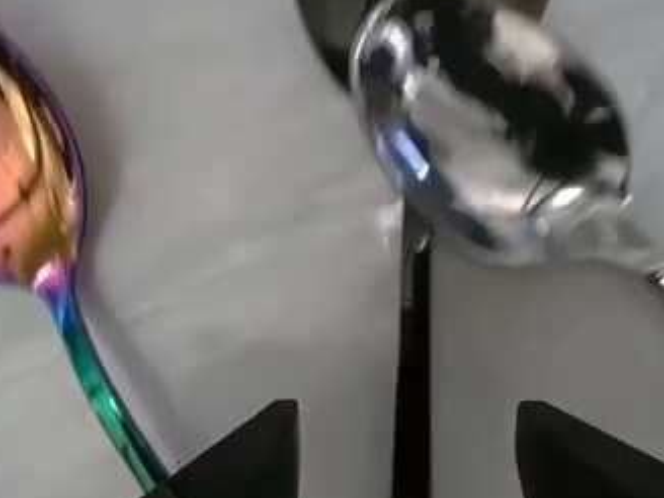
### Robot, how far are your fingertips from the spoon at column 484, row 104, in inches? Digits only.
2.1

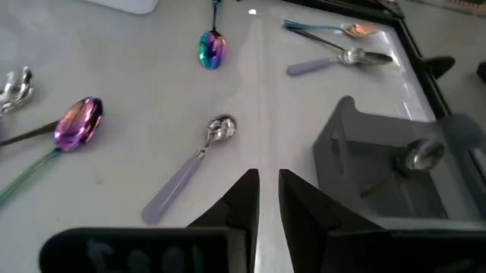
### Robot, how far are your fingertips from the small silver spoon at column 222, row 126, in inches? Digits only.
8.7

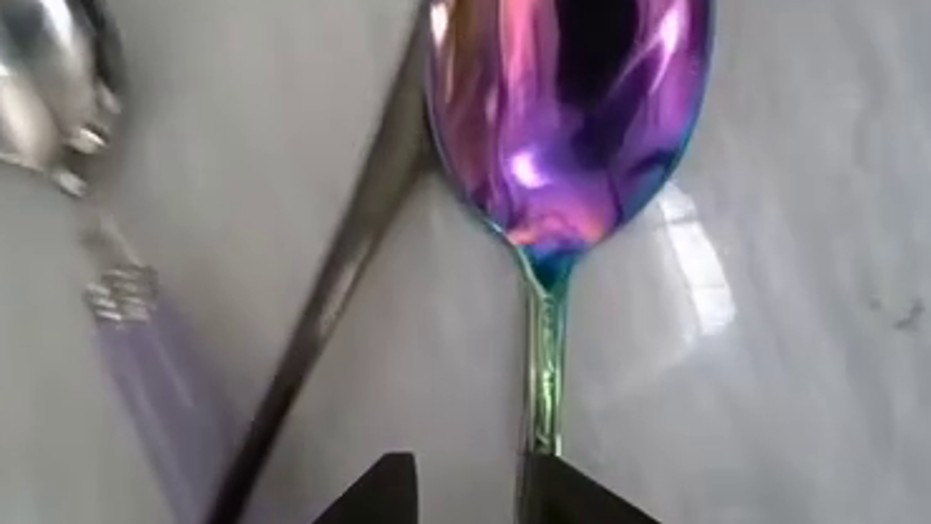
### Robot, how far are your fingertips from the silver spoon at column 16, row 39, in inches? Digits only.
3.9

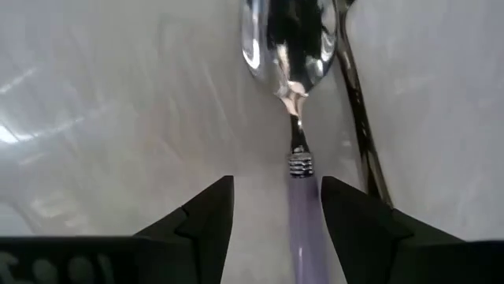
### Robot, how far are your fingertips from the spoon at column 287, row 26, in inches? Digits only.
2.5

